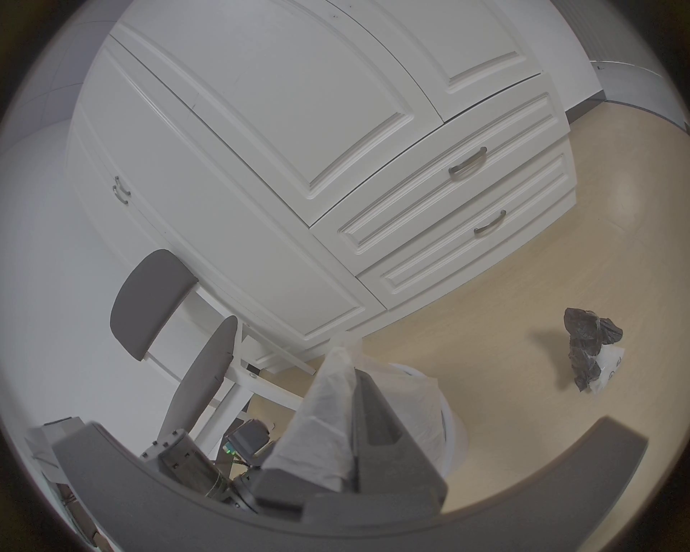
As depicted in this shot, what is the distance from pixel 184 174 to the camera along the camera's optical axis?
0.362m

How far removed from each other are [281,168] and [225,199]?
0.581ft

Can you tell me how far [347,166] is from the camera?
372mm

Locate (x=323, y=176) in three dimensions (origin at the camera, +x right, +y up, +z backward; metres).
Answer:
(-0.048, 0.224, -0.386)

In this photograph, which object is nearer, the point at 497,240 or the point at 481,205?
the point at 481,205

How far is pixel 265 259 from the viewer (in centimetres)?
51.3

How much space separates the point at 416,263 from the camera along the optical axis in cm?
50.3

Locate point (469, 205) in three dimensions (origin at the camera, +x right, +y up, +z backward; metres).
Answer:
(0.311, 0.177, -0.397)

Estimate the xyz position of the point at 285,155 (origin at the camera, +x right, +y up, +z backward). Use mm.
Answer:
(-130, 266, -357)

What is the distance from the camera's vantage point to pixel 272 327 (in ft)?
2.269

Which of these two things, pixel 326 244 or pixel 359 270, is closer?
pixel 326 244

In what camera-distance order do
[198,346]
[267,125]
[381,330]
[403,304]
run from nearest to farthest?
[267,125] < [403,304] < [381,330] < [198,346]

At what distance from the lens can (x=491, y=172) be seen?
33.4cm

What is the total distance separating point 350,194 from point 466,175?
0.901 feet

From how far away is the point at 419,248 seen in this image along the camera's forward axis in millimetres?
476

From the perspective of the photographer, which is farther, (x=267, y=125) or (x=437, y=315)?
(x=437, y=315)

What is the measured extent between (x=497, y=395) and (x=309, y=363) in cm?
74.0

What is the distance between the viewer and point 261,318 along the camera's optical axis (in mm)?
664

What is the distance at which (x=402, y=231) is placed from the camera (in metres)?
0.441

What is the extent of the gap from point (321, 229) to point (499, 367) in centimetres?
54.0

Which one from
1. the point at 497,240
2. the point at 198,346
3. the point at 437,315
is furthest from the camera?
the point at 198,346

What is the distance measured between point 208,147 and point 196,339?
88.8 centimetres

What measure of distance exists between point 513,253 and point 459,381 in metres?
0.433
